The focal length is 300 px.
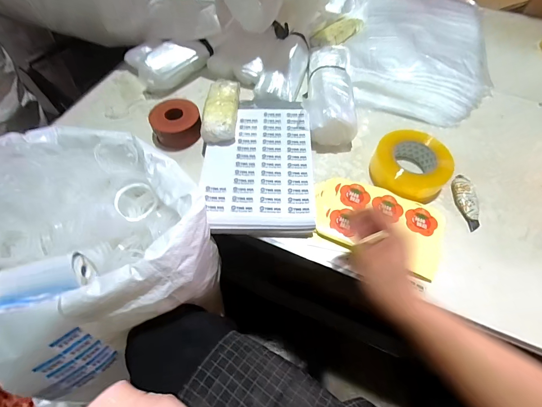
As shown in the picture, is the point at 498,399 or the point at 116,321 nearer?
the point at 498,399

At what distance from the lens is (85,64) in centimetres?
138.2

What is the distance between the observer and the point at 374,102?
2.233 feet

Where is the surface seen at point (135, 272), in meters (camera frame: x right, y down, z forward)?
(-0.168, 0.085, 0.367)

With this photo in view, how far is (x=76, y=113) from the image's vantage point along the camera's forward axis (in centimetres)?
67.8

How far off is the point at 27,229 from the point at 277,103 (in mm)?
517

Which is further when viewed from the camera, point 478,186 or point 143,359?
point 478,186

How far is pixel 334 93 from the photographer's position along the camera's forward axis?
0.614 m

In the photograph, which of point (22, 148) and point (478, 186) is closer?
point (22, 148)

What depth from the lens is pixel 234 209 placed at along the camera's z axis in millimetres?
498

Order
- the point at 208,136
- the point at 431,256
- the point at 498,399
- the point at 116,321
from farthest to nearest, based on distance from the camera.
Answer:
the point at 208,136 > the point at 431,256 > the point at 116,321 > the point at 498,399

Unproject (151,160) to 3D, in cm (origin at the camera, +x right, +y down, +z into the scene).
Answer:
(-19.1, -6.9, 47.5)

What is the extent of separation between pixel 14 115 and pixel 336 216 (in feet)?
2.422

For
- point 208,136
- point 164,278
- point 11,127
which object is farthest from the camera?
point 11,127

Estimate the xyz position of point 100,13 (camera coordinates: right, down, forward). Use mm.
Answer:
(-394, -440, 684)

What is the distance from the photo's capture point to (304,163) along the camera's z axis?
1.813ft

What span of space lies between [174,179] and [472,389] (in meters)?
0.454

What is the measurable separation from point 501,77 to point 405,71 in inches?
12.15

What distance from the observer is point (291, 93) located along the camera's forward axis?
0.667 meters

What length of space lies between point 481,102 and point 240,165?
59.5cm

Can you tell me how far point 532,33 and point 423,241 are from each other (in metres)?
0.834

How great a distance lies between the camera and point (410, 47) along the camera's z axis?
2.404 ft

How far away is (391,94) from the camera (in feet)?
2.233
